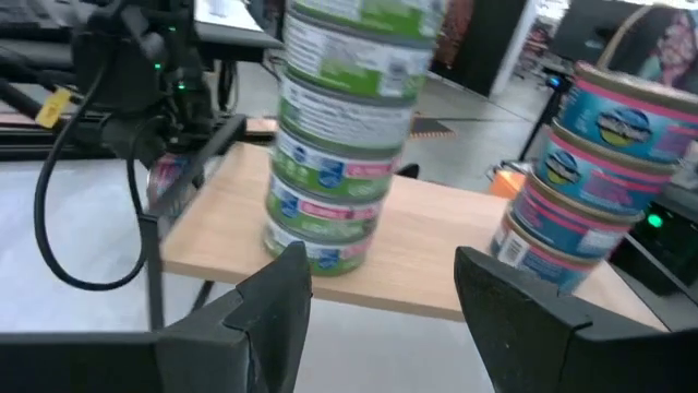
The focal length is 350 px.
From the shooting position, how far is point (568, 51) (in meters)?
2.638

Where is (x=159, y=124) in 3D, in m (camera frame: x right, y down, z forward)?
(-0.179, -0.068, 0.321)

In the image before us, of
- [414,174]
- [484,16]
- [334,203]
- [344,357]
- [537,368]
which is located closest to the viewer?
[537,368]

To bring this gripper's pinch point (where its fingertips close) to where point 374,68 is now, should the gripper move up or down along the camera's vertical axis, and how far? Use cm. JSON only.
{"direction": "up", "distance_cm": 8.0}

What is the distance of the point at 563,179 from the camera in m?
0.247

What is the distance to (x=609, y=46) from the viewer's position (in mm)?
2324

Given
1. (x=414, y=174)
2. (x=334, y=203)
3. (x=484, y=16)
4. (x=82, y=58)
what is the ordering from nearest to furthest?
(x=334, y=203)
(x=82, y=58)
(x=414, y=174)
(x=484, y=16)

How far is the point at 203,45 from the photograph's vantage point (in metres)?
0.858

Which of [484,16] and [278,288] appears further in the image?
[484,16]

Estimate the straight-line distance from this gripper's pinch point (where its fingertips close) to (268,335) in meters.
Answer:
0.050

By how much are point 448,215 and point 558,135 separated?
14.1 cm

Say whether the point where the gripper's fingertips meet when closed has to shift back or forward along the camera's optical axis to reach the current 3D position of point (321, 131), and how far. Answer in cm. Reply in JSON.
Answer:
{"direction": "forward", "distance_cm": 7.5}

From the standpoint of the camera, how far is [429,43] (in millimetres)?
173

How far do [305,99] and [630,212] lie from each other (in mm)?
231

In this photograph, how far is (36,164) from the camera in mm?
507

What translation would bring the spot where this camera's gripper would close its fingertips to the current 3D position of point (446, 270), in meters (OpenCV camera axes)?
(0.065, 0.040, 0.179)

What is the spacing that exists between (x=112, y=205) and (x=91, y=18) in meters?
0.298

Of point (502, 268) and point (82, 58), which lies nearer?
point (502, 268)

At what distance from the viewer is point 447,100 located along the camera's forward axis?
5096 millimetres

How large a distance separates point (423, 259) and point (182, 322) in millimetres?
249

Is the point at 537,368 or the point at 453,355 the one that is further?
the point at 453,355

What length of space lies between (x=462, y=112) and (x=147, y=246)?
16.076 feet

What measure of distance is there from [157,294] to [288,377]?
0.176 meters

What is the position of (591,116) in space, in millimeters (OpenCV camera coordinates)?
(154, -54, 227)

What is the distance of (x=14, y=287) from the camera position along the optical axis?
0.346m

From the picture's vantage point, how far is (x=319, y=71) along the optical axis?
170mm

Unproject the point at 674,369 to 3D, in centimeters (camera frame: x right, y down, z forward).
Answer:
(3.8, 2.0, 4.1)
